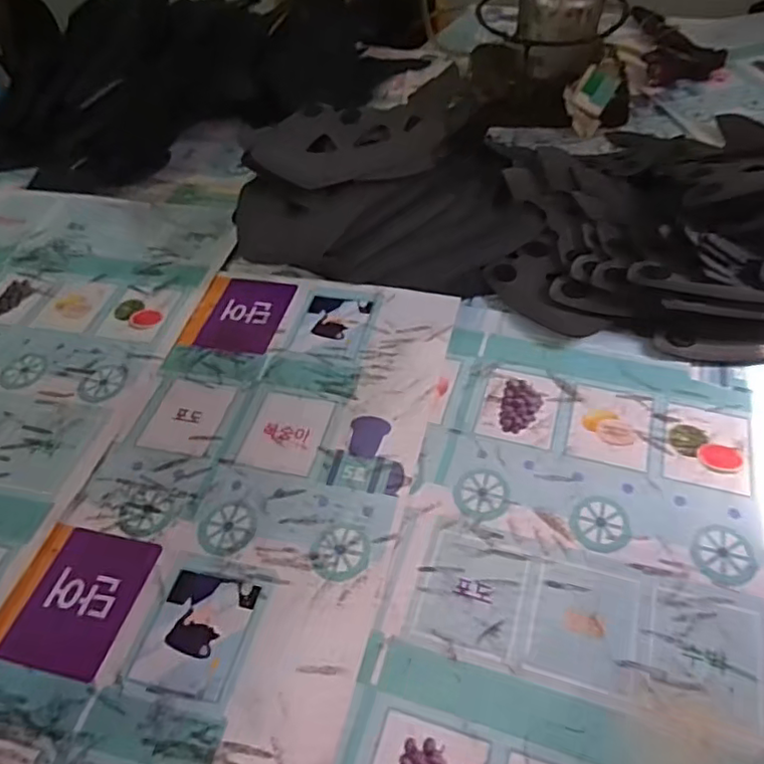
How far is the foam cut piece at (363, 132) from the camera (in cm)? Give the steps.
Endpoints: (248, 167), (475, 95)
True span ≈ 23.8 cm
Span in pixels = √((475 - 248)² + (167 - 95)²) = 238 px
Focal length ≈ 600 px
Depth = focal length · true span / span in pixels = 600 · 23.8 / 238 = 60.0 cm
